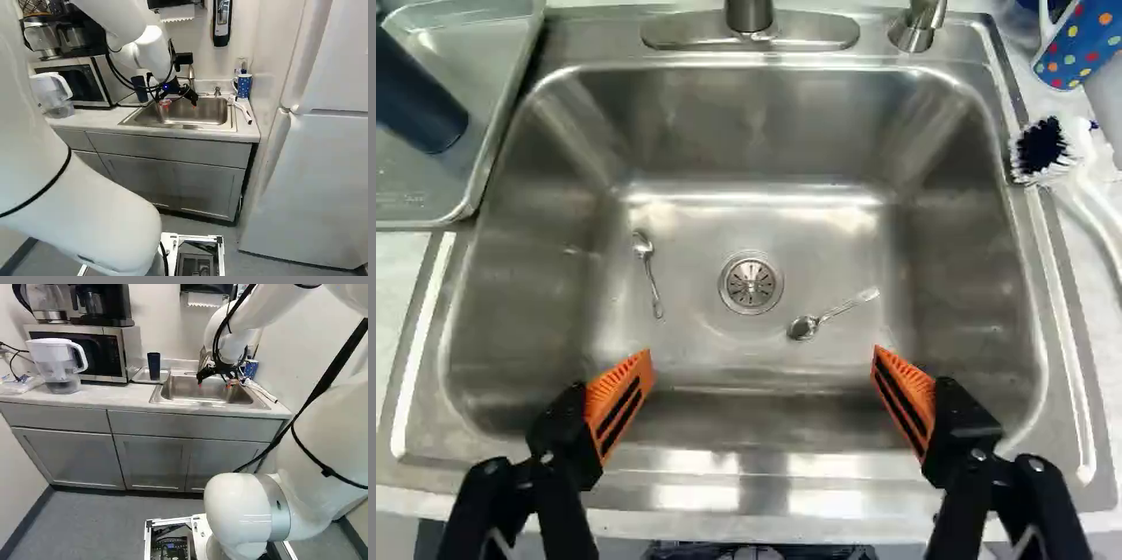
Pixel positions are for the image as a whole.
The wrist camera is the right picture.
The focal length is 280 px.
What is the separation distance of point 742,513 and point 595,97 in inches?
19.18

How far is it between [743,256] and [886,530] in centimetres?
39.5

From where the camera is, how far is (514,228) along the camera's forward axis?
317 mm

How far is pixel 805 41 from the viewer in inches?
12.58

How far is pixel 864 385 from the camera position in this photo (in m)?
0.427

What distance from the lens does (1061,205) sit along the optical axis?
0.901 feet

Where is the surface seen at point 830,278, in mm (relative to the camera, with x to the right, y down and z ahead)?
(120, -21, 480)

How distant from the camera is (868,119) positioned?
1.256ft

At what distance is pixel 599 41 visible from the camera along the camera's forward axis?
0.334 metres

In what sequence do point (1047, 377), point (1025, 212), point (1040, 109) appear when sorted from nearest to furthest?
point (1047, 377), point (1025, 212), point (1040, 109)

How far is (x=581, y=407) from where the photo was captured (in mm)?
121

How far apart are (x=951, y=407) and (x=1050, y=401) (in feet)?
0.714

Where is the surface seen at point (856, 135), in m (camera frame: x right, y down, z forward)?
(0.140, -0.226, 0.406)

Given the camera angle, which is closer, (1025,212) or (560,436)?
(560,436)

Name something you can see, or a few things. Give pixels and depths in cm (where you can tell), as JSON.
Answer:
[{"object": "cup", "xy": [417, 94]}, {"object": "steel basin", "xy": [714, 215], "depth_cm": 50.0}, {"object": "white brush", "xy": [1079, 175]}, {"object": "faucet", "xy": [750, 15]}]

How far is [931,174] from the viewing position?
15.35 inches

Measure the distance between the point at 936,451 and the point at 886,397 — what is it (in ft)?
0.155

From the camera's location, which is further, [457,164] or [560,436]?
[457,164]
